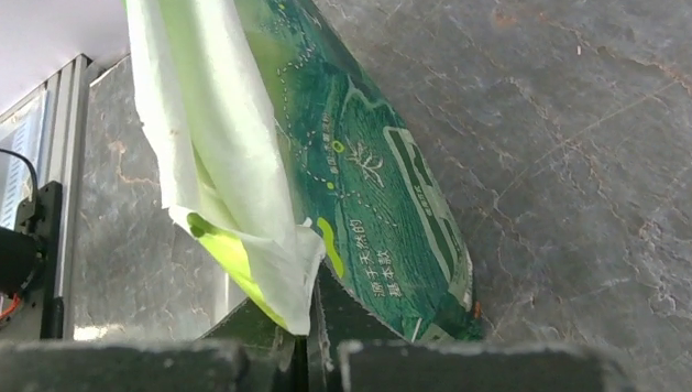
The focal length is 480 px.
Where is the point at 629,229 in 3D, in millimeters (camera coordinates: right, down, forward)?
(144, 17, 253)

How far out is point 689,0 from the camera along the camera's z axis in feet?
0.942

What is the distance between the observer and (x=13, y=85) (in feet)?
2.119

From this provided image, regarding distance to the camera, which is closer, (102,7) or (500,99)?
(500,99)

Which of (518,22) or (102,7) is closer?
(518,22)

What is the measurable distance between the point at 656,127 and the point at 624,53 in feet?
0.173

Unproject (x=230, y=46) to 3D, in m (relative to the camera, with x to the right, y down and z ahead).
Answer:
(-0.026, -0.033, 0.103)

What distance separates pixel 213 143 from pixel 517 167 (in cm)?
23.5

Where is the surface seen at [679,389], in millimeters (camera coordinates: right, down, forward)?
(147, 85, 219)

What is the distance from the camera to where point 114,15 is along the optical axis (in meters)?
0.607

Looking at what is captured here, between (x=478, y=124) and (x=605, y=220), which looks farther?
(x=478, y=124)

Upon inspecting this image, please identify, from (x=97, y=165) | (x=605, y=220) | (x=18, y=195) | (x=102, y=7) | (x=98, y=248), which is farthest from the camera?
(x=102, y=7)

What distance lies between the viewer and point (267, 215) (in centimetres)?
9.1

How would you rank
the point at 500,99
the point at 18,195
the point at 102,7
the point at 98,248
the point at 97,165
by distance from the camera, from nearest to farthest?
the point at 500,99
the point at 98,248
the point at 97,165
the point at 18,195
the point at 102,7

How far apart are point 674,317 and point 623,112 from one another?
0.373 feet

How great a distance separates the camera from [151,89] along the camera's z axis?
94mm

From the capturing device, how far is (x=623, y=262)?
0.248 meters

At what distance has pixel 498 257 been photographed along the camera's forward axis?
0.276 meters

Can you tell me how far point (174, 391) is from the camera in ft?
0.103

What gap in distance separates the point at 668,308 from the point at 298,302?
0.219 meters

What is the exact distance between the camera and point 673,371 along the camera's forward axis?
8.75 inches

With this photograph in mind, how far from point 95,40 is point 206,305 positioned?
469mm

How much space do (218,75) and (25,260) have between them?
18.08 inches
